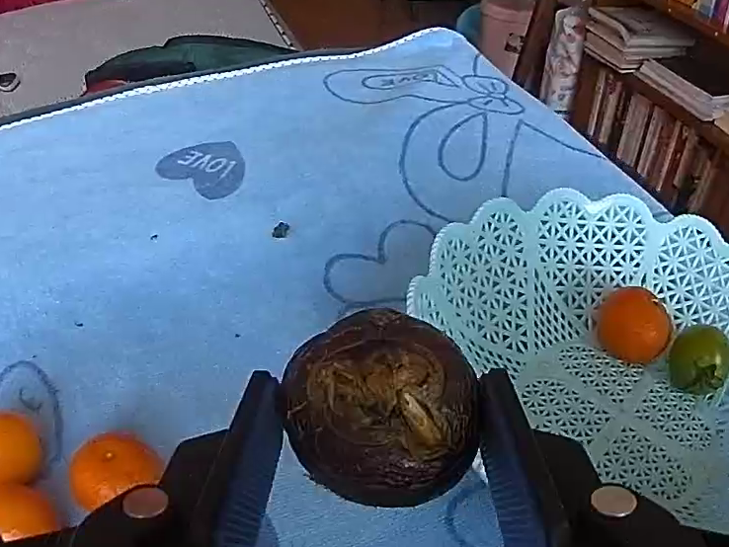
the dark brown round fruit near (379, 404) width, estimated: 3.8cm
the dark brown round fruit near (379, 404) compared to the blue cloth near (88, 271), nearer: the dark brown round fruit
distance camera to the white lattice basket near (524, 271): 30.4cm
